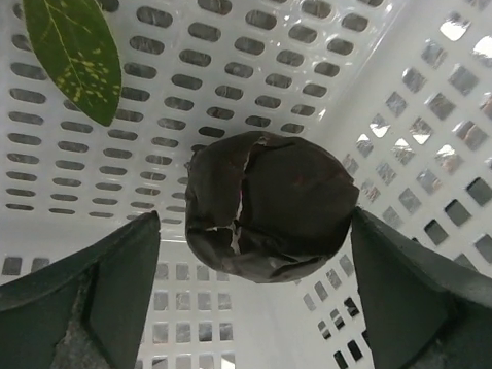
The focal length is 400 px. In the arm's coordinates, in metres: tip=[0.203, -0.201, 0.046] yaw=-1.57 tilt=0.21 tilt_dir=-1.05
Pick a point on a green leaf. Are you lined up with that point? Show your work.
Green leaf: at (73, 36)
Spot straight below the gripper: (254, 218)
Offset right in the image ≈ -0.047 m
Offset up in the image ≈ 0.065 m
Image right, in the arm's axes = (cos(yaw), sin(yaw)) = (cos(-1.57), sin(-1.57)) = (0.001, -1.000)
Image up, in the arm's axes = (-sin(yaw), cos(yaw)) = (1.000, 0.001)
Move = offset right · image right + offset up · image up = -0.047 · (0.001, -1.000) + 0.065 · (1.000, 0.001) = (0.065, 0.047) m
New position = tip + move = (0.203, -0.201) + (0.065, 0.047) = (0.268, -0.154) m
Length of the move = √(0.065² + 0.047²) = 0.080 m
Lined up (within 0.02 m)? 0.080 ≥ 0.02, so no
